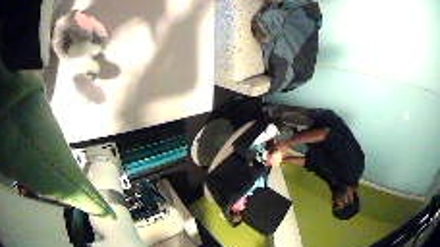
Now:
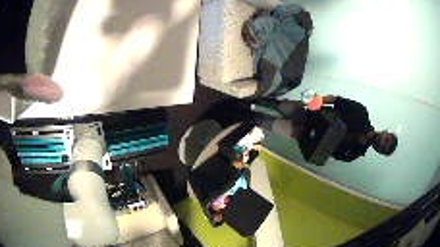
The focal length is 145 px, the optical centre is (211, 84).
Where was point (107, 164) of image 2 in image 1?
[125, 184]
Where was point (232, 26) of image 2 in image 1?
[241, 21]
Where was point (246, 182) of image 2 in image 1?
[263, 181]
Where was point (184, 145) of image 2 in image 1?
[197, 146]
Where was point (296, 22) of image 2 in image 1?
[305, 13]
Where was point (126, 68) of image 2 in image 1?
[138, 80]
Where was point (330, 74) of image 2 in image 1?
[341, 65]
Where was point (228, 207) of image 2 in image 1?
[246, 207]
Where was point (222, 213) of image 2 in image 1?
[241, 214]
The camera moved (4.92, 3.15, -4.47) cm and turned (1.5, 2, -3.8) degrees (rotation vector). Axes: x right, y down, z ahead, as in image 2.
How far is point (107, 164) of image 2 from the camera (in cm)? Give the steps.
Match in image 1: (125, 184)
Lens distortion: too large to triangulate
Depth by eye ~ 39.2 cm
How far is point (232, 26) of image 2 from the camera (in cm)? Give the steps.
Match in image 1: (241, 21)
Lens distortion: small
Without the rotation = (241, 21) rotated by (-1.5, -2, 3.8) degrees = (239, 28)
Shift in x = 239 - 232 = 7 px, too small to triangulate
Depth by eye ~ 100.4 cm
